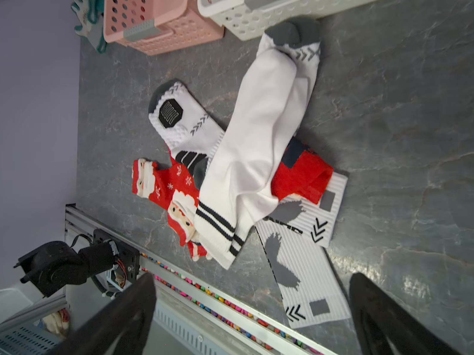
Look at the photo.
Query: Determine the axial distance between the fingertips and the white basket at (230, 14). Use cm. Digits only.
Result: 22.4
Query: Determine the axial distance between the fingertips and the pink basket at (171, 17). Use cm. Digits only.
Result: 24.7
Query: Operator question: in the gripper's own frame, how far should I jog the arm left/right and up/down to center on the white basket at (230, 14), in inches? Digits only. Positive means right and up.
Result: -1.0, 5.5
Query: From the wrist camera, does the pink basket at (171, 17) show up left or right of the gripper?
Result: left
